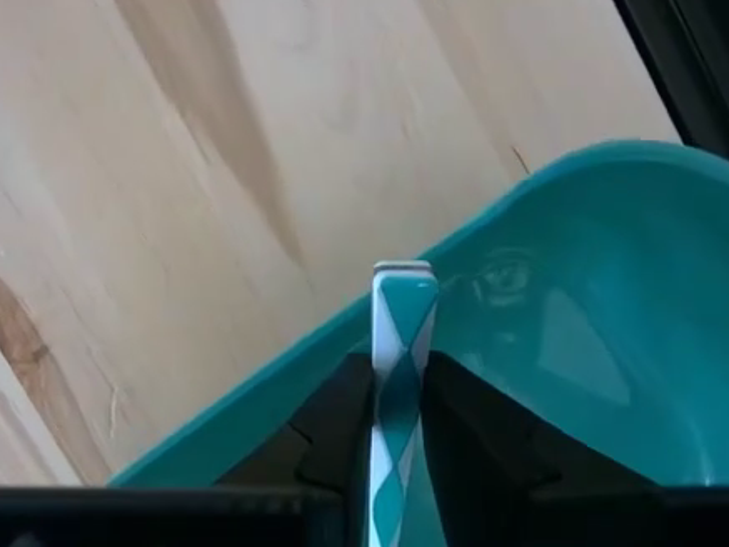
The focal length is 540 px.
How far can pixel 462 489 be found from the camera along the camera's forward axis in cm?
7.7

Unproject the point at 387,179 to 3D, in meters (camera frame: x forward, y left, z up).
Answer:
(0.164, -0.007, 0.028)

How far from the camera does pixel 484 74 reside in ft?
0.525

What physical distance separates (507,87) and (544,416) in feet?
0.322

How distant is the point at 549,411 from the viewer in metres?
0.163

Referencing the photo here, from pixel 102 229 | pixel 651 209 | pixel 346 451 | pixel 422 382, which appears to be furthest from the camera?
pixel 102 229

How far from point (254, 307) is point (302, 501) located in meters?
0.139

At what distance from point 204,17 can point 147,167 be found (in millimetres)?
48

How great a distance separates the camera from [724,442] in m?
0.160

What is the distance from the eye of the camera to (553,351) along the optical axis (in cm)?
16.0

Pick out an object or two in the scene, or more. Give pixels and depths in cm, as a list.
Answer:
- thin handle (401, 337): 9.1 cm

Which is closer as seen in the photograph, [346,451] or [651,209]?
[346,451]

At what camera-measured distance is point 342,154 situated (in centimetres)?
16.4

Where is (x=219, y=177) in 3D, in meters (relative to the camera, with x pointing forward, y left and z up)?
(0.166, 0.045, 0.029)

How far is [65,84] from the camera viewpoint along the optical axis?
0.540ft

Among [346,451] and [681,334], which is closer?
[346,451]

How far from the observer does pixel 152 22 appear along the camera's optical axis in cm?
16.2

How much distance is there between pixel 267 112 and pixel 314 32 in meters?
0.027
